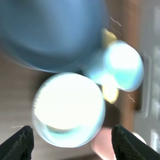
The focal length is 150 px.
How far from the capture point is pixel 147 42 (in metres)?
0.392

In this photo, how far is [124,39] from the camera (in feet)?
1.253

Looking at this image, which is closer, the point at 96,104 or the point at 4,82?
the point at 4,82

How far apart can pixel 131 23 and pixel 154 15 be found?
0.059m

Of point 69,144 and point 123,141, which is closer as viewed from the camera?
point 123,141

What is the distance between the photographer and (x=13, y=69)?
0.788 ft

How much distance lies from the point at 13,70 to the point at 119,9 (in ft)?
0.962

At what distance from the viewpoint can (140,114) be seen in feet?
1.254

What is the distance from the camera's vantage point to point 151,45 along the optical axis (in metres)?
0.384

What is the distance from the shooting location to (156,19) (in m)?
0.383

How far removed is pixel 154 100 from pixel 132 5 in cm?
25.4

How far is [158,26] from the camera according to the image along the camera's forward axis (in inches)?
14.76

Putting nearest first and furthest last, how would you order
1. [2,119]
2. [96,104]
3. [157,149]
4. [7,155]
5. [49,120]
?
[7,155]
[2,119]
[49,120]
[96,104]
[157,149]

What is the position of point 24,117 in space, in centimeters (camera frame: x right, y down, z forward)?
(-9.6, 6.5, 25.0)

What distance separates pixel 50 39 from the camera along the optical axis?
10.78 inches

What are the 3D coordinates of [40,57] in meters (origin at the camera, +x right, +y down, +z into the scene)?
(-0.069, -0.040, 0.256)
